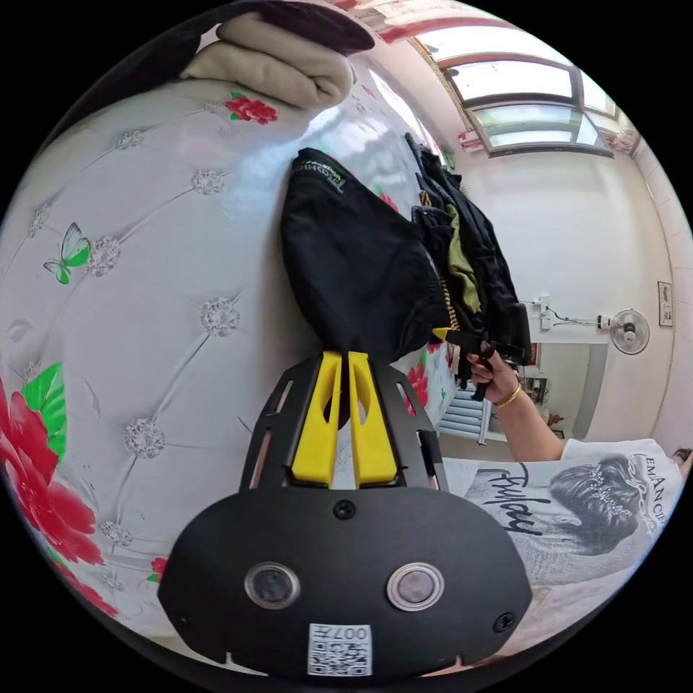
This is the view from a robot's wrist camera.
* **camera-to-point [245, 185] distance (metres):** 0.135
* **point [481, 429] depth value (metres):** 1.750
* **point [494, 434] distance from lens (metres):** 1.756
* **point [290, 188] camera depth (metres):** 0.164
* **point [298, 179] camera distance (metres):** 0.162
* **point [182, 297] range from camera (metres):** 0.110
